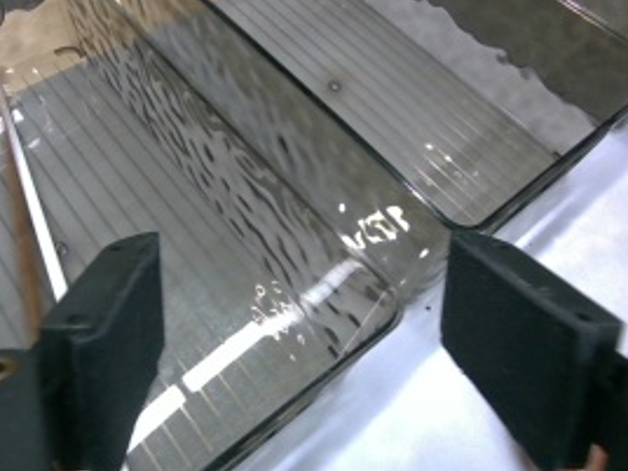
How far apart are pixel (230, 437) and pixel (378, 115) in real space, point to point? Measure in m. 0.200 m
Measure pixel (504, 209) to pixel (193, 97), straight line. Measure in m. 0.128 m
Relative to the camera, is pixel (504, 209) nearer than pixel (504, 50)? Yes
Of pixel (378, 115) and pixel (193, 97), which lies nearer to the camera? Pixel (193, 97)
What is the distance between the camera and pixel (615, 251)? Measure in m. 0.289 m
